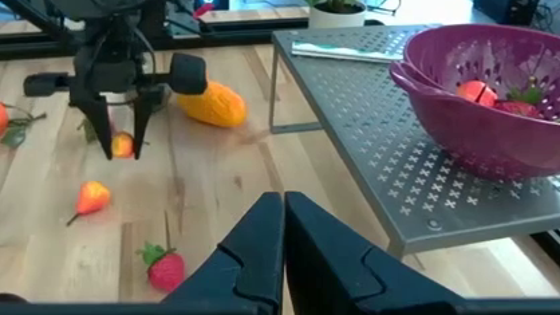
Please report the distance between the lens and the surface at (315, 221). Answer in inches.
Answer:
The surface at (315, 221) sits about 3.4 in away.
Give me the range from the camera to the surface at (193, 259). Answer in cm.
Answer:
I'd estimate 40.6 cm.
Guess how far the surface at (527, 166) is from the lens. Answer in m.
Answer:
Approximately 0.263 m.
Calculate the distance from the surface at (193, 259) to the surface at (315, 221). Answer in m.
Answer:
Looks like 0.341 m.
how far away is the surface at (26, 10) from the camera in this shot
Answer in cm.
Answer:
The camera is 65.5 cm from the surface at (26, 10).
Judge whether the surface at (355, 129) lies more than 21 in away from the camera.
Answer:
nope
